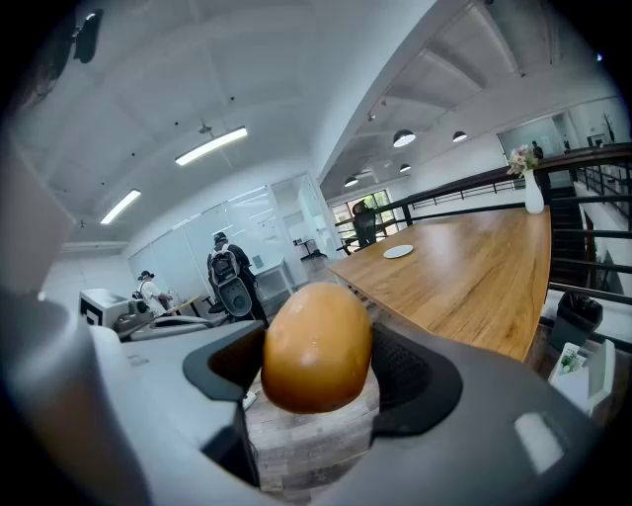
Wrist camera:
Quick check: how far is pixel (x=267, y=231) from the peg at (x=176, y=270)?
I can't find the peg in this picture.

Does this frame include the plate?
yes

How far does pixel (x=443, y=175) lie from the point of view of this shot?
4.5 metres

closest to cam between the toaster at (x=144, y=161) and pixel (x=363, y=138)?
No toaster in view, so I can't say.

